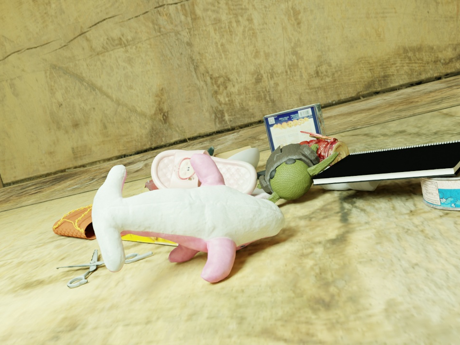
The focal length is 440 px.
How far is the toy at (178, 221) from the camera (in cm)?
60.8
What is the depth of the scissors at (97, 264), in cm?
71.9
